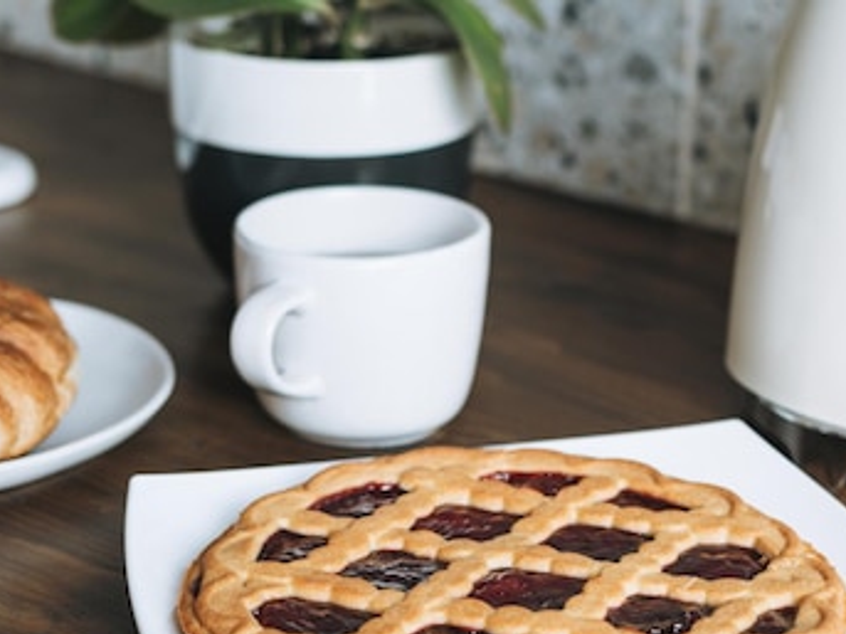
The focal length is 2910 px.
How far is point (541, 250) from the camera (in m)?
1.41
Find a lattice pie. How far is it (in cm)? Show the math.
Location: (514, 615)
Edges: (178, 605), (844, 625)
Size in the image = √((844 − 178)² + (625 − 605)²) = 666 px
True size ≈ 22.2 cm
Distance from the camera = focal length × true size ÷ size in the image = 2910 × 22.2 ÷ 666 = 97.0 cm
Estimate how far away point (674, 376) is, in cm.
124.8
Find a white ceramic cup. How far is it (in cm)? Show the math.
Location: (361, 309)
Edges: (349, 445), (371, 186)
Size in the image = √((371 − 349)² + (445 − 186)²) = 260 px
True size ≈ 10.1 cm
Distance from the camera = focal length × true size ÷ size in the image = 2910 × 10.1 ÷ 260 = 113.0 cm
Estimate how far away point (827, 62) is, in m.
1.08
